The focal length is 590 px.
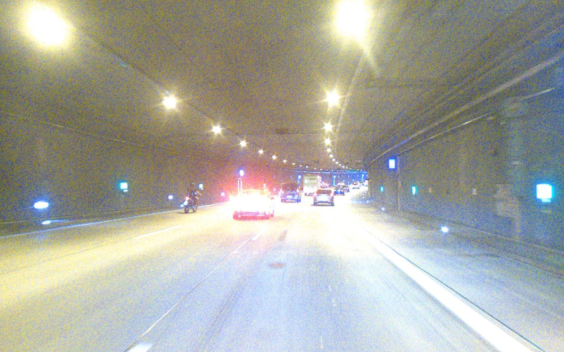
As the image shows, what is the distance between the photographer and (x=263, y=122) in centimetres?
3389

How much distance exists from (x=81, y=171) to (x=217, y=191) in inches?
1303

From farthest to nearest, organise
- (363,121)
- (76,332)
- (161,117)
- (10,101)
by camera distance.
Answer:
1. (363,121)
2. (161,117)
3. (10,101)
4. (76,332)

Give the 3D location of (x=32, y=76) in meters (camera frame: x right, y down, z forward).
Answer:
(-7.89, -3.01, 19.27)

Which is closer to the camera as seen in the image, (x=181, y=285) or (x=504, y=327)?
(x=504, y=327)

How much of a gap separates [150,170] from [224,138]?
6.91 metres

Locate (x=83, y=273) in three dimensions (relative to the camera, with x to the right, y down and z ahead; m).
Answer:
(-3.44, 1.62, 10.46)

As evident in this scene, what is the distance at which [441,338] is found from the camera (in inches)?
238

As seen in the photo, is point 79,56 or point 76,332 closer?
point 76,332

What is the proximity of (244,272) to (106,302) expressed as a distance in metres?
3.16

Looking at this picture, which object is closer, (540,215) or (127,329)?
(127,329)

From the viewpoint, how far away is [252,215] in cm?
2801

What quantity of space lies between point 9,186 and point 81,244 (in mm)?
7192

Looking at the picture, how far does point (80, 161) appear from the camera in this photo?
1081 inches

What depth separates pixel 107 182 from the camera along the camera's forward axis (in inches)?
1213

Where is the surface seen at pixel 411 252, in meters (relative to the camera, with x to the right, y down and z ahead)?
(3.17, 1.79, 14.38)

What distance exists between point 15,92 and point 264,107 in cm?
1069

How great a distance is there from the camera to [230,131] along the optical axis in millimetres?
36979

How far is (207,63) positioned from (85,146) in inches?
496

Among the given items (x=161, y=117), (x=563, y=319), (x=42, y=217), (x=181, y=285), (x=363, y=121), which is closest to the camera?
(x=563, y=319)

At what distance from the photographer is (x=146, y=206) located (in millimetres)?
37274

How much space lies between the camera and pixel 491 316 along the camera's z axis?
717cm

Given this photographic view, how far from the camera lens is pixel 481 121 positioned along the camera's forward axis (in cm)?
1918
